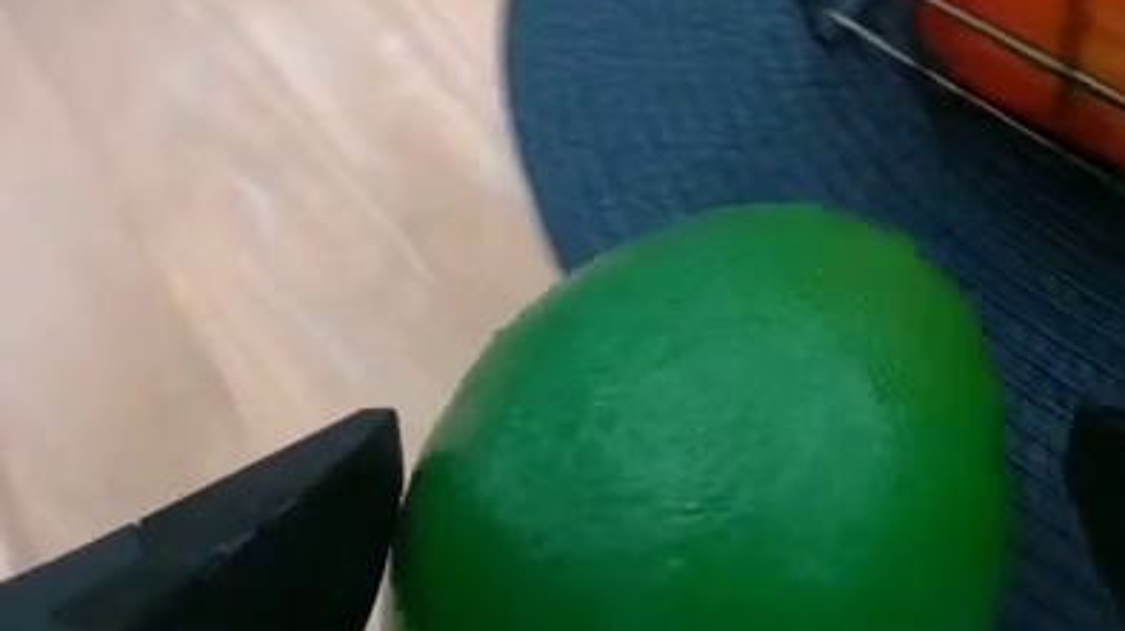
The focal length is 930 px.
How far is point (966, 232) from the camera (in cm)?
15.5
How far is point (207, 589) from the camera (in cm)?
6.8
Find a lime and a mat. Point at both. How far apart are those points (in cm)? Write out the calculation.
Lime: pixel (709, 492), depth ≈ 8.3 cm
Mat: pixel (669, 81), depth ≈ 18.4 cm
Gap in the image plane ≈ 5.9 cm
Depth gap = 18.4 − 8.3 = 10.1 cm
Distance = √(gap in the image plane² + depth gap²) = √(5.9² + 10.1²) = 11.7 cm
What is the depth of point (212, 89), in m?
0.22
